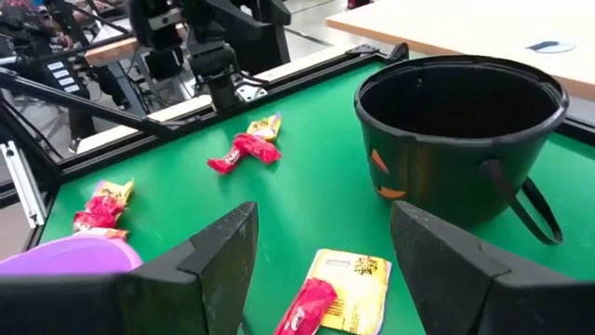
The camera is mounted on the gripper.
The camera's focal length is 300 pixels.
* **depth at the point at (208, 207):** 43.1cm
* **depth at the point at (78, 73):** 173.0cm
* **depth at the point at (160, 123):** 59.8cm
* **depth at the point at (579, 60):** 48.6cm
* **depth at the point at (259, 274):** 32.6cm
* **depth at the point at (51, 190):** 54.9cm
